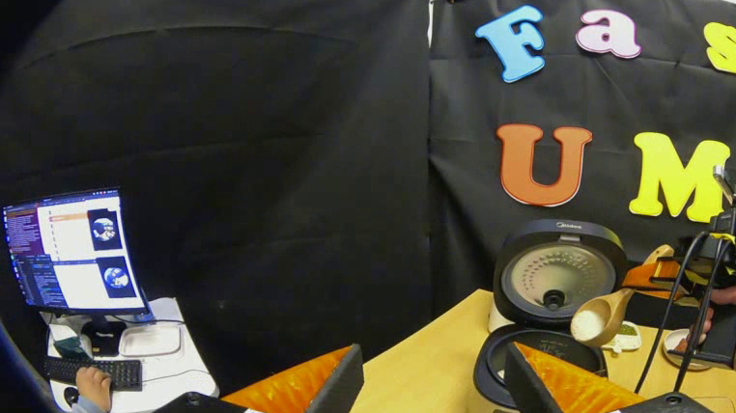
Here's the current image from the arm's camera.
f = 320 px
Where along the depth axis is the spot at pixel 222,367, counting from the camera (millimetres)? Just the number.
777
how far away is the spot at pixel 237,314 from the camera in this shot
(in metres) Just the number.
0.806
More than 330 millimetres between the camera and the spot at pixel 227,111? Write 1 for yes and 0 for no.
1
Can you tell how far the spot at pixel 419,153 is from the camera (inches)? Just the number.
41.6
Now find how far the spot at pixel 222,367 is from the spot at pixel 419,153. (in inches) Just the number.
41.6
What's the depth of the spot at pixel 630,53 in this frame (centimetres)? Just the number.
57.7
